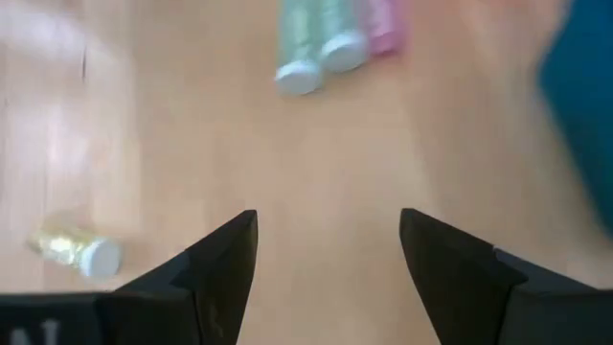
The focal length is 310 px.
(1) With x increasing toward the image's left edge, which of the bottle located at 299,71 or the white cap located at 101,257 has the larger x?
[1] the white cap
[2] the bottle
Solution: 1
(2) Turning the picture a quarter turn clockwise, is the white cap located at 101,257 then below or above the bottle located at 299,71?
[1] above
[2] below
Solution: 1
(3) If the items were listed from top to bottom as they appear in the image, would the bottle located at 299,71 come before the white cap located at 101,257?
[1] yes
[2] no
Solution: 1
